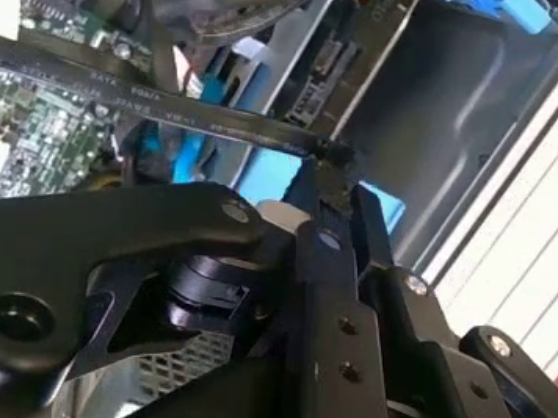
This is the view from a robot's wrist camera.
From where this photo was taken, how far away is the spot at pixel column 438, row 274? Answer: approximately 200 millimetres
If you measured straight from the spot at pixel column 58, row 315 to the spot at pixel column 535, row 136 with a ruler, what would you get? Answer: approximately 158 millimetres
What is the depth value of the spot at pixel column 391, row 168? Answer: approximately 247 millimetres
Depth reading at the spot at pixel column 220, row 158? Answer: approximately 209 millimetres
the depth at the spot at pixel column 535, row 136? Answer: approximately 186 millimetres
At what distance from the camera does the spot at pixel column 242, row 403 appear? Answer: approximately 79 millimetres
